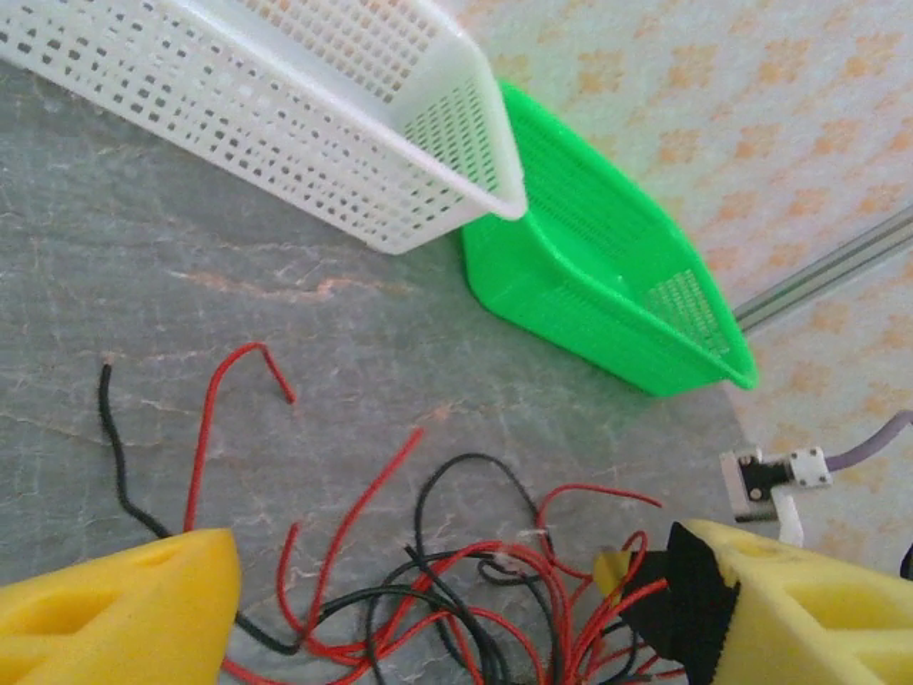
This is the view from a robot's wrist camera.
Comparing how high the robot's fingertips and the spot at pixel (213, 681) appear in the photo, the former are higher.
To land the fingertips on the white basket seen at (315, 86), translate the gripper 7.3 centimetres left, 6.6 centimetres up and 24.3 centimetres forward.
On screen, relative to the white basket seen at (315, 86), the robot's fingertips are lower.
